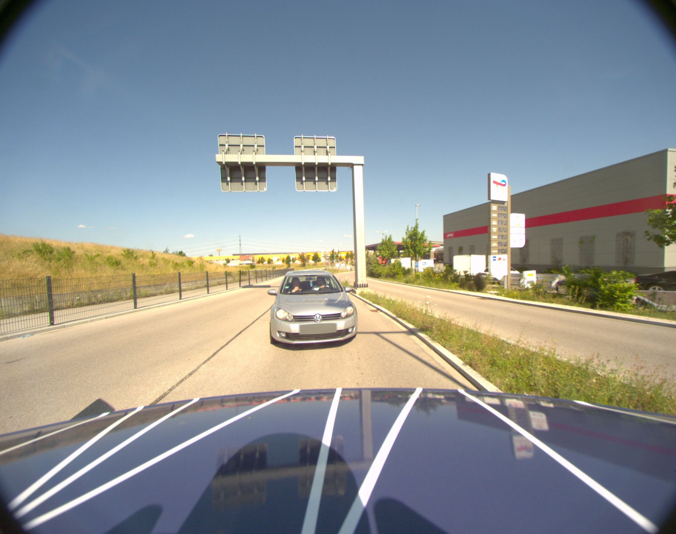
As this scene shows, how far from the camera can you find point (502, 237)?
12573 mm

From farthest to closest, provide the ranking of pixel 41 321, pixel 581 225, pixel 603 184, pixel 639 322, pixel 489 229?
pixel 581 225
pixel 603 184
pixel 489 229
pixel 41 321
pixel 639 322

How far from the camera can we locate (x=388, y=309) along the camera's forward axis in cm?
821

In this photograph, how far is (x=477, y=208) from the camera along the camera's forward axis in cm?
3341

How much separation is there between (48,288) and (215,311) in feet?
40.2

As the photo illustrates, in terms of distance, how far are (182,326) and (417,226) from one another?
1922cm

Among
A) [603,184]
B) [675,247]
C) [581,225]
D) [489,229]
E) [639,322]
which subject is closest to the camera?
[639,322]

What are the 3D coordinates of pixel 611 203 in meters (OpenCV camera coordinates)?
(22.06, -5.35, 19.25)

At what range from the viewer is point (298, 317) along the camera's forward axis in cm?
432

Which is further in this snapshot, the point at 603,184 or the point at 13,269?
the point at 603,184

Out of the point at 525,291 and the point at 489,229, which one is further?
the point at 489,229

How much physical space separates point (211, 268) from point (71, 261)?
64.8ft

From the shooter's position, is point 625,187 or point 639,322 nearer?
point 639,322

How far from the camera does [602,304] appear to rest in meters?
8.61

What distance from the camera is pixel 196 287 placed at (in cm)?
2111

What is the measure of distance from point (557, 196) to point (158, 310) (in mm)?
32828

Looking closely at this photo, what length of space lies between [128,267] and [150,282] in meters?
3.95

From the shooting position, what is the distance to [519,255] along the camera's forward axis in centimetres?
2723

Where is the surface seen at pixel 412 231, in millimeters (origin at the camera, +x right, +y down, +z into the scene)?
(6624, -3416, 21568)

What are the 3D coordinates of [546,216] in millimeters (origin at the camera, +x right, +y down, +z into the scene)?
(21123, -5375, 24182)

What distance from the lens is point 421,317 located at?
697 cm

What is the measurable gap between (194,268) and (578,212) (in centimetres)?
4477

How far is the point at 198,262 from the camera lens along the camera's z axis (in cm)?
3815
